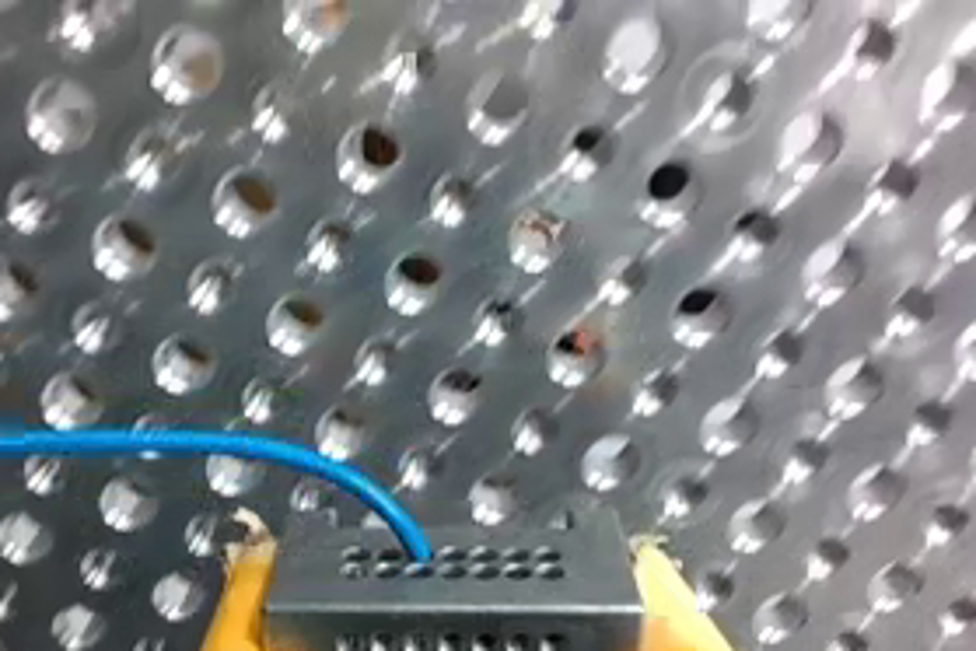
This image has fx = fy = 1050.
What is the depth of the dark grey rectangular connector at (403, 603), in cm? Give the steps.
Physical size ≈ 3.9 cm
Opposite edges: (267, 605), (637, 601)
Size in the image = √((637 - 267)² + (605 - 601)²) = 370 px
Distance = focal length × physical size / size in the image = 1050 × 3.9 / 370 = 11.1 cm
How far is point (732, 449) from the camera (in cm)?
17.5
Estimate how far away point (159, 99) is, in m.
0.151
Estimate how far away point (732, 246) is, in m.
0.160
